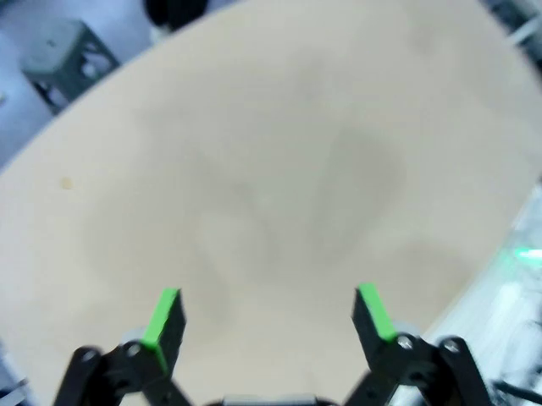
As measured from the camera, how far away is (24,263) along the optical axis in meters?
0.333

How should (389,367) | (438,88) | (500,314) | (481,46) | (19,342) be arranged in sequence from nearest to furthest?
(389,367), (19,342), (438,88), (481,46), (500,314)

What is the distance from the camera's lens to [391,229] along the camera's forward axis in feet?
1.315

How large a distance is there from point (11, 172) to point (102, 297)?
245 mm

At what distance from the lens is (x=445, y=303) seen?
1.306 ft

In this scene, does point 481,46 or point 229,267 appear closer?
point 229,267

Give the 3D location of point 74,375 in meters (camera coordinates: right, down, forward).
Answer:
(-0.062, 0.054, 0.073)

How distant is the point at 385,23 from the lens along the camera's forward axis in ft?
1.480

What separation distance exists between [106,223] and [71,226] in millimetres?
54

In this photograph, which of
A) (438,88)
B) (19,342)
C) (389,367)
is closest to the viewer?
(389,367)

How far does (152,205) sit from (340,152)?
0.258m

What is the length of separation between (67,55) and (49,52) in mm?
95

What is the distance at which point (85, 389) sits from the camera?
0.070m

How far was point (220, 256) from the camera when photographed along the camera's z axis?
370 mm

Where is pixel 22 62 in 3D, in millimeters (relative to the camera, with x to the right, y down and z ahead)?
(-978, -578, 823)

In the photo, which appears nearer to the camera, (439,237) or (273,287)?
(273,287)

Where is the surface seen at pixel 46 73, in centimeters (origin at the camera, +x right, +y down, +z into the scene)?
(-82.8, -50.0, 84.1)

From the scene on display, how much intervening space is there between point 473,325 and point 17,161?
0.922 m

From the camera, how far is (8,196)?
34.1cm

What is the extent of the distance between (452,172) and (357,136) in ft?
0.566

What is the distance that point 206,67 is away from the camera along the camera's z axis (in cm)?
40.0

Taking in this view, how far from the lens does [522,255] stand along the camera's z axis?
57.5cm

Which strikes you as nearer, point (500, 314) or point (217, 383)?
point (217, 383)
